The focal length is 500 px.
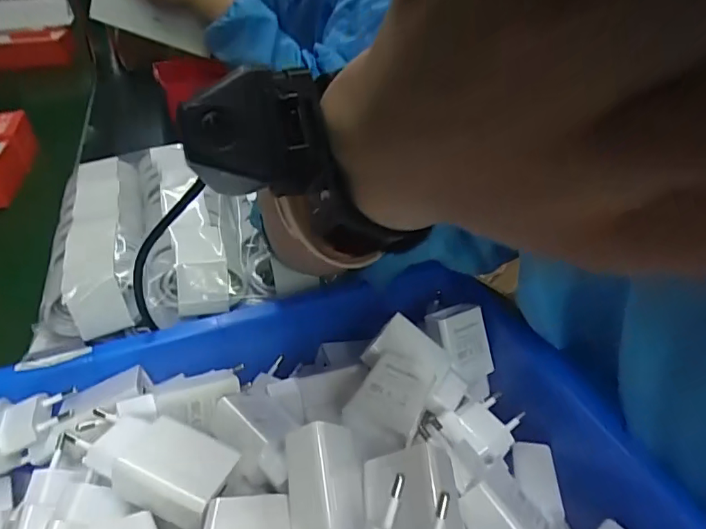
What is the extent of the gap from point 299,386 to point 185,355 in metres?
0.077

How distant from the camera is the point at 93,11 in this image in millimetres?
677

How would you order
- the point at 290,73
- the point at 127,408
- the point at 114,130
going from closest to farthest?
the point at 290,73 < the point at 127,408 < the point at 114,130

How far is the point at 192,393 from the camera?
27.7 centimetres

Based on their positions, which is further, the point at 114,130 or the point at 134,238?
the point at 114,130

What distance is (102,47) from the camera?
36.75 inches

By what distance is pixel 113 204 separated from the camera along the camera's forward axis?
0.419 metres

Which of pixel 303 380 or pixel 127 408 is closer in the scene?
pixel 127 408

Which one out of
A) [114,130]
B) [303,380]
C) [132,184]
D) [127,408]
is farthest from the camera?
[114,130]

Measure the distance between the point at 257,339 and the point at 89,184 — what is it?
23.2 cm

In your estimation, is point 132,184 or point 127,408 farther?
point 132,184

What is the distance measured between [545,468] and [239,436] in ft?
0.579

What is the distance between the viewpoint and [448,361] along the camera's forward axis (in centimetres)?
31.3

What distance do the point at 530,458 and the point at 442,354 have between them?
7.8 cm

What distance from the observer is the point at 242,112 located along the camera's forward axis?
0.151 m

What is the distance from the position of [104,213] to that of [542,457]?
36.6 centimetres

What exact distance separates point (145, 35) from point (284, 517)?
73.4 cm

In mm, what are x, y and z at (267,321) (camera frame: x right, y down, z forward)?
(-57, 38, 331)

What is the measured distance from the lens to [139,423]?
0.247 meters

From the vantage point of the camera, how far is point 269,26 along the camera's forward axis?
26.56 inches

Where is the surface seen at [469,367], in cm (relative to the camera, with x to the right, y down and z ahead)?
(7.7, 6.8, 33.3)

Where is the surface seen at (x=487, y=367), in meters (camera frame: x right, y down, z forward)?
(0.091, 0.069, 0.339)

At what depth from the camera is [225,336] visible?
0.324 m
